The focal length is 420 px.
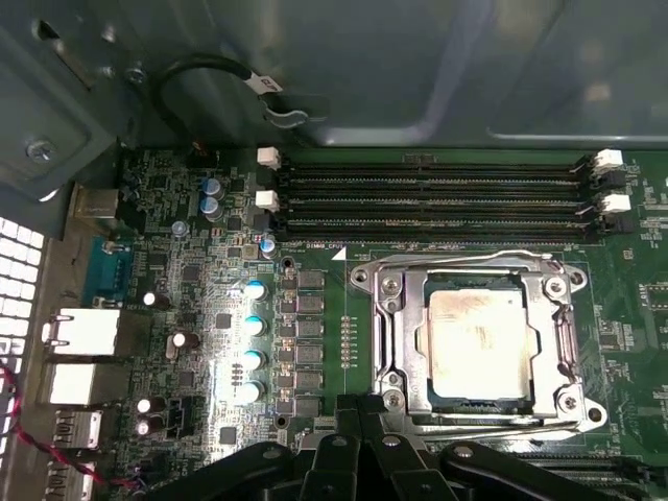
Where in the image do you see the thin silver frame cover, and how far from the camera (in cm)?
(402, 346), 16.9 cm

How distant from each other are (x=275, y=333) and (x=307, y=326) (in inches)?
0.62

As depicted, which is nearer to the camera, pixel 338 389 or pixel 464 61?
pixel 464 61

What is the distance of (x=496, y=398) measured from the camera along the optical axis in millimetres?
162

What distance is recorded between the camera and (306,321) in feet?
0.562

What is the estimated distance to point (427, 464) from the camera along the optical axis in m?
0.106

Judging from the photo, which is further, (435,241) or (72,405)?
(435,241)

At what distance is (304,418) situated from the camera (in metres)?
0.168

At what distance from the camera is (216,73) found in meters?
0.149

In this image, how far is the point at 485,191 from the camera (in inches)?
7.42

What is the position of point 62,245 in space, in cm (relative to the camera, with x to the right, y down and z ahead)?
(-10.3, -0.4, 15.7)

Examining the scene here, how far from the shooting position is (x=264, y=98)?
6.58 inches

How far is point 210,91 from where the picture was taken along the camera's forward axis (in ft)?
0.523

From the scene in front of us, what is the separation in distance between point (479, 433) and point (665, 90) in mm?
150

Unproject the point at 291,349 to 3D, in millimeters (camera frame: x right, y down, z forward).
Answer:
(-17, 40, 175)

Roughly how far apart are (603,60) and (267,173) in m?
0.130

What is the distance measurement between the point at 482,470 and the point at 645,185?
16.5cm
